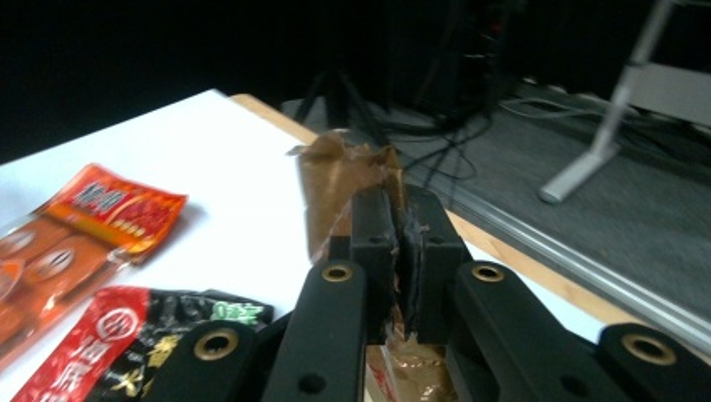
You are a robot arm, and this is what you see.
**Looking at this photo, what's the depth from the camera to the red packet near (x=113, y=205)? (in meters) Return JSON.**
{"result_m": 0.41}

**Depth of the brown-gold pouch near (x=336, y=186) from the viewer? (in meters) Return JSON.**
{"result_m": 0.12}

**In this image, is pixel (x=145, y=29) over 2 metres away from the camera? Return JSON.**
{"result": false}

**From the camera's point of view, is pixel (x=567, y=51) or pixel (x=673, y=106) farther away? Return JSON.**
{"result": "pixel (x=567, y=51)"}

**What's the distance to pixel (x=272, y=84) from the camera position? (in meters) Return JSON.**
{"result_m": 1.51}

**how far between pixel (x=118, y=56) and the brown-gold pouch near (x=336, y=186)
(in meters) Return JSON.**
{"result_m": 1.23}

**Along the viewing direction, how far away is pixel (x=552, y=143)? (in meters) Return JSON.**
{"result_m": 1.55}

